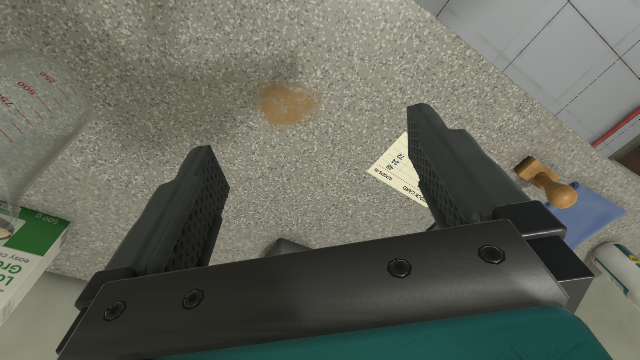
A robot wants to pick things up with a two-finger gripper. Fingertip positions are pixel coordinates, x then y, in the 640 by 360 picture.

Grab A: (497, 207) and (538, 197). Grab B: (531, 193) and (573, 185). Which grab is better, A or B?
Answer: B

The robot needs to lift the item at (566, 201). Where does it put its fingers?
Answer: [[536, 202], [572, 175]]

